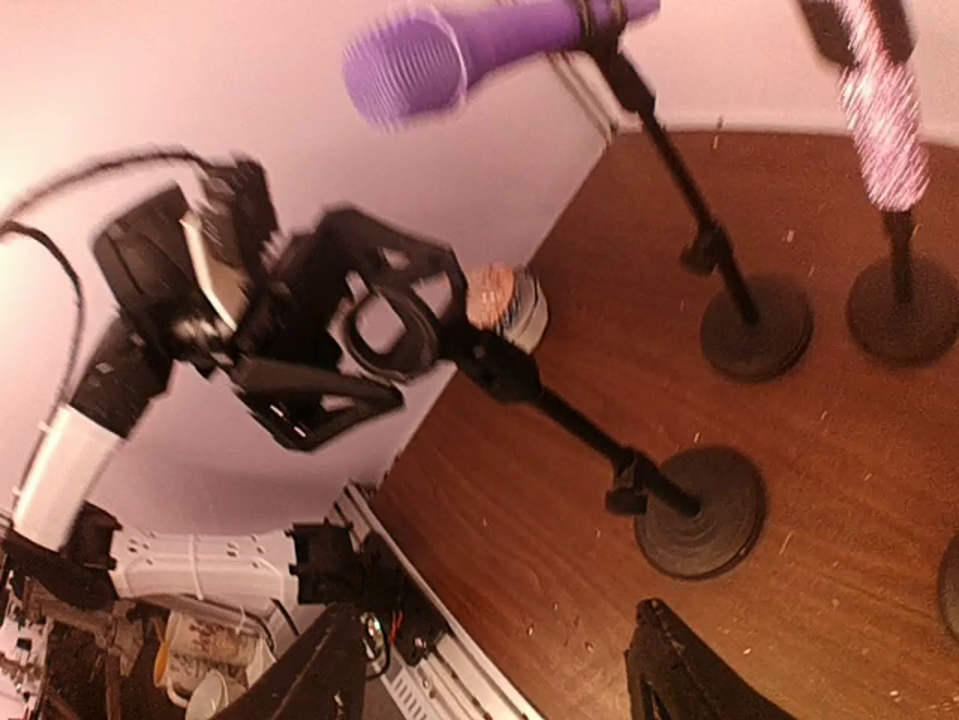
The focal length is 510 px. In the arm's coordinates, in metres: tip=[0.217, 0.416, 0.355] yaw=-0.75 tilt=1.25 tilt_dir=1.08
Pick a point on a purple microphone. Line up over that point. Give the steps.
Purple microphone: at (414, 66)
Where the gripper would land: (777, 670)
Offset right in the picture ≈ 0.016 m (measured parallel to the ground, though from here the point appears left of the landing spot)
Offset up in the picture ≈ 0.161 m
Picture right, in the arm's axes = (cos(yaw), sin(yaw)) = (cos(-0.75), sin(-0.75)) = (0.732, -0.682)
Picture up, in the arm's axes = (-sin(yaw), cos(yaw)) = (0.682, 0.732)
Move = offset right · picture right + offset up · picture up = 0.016 · (0.732, -0.682) + 0.161 · (0.682, 0.732) = (0.122, 0.107) m
Goal = tip + move = (0.217, 0.416) + (0.122, 0.107) = (0.339, 0.523) m
Distance to move = √(0.122² + 0.107²) = 0.162 m
Lined up to begin with (within 0.02 m)? 0.162 ≥ 0.02, so no
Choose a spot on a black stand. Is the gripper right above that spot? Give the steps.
Black stand: at (904, 299)
Where the gripper would land: (777, 670)
Offset right in the picture ≈ 0.206 m
Offset up in the picture ≈ 0.229 m
Picture right, in the arm's axes = (cos(yaw), sin(yaw)) = (cos(-0.75), sin(-0.75)) = (0.732, -0.682)
Picture up, in the arm's axes = (-sin(yaw), cos(yaw)) = (0.682, 0.732)
Move = offset right · picture right + offset up · picture up = 0.206 · (0.732, -0.682) + 0.229 · (0.682, 0.732) = (0.307, 0.027) m
Goal = tip + move = (0.217, 0.416) + (0.307, 0.027) = (0.524, 0.443) m
Distance to move = √(0.307² + 0.027²) = 0.308 m
Lined up (within 0.02 m)? 0.308 ≥ 0.02, so no
